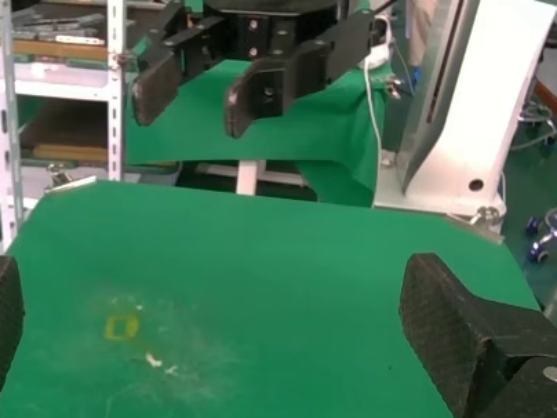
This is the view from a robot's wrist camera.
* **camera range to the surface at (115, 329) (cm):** 57
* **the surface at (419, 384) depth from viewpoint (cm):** 58
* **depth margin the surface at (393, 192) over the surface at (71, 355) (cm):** 163
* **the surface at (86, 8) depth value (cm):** 172
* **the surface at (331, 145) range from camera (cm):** 145
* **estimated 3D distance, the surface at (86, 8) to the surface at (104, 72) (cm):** 34
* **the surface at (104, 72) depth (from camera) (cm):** 151
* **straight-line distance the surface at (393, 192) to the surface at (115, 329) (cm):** 169
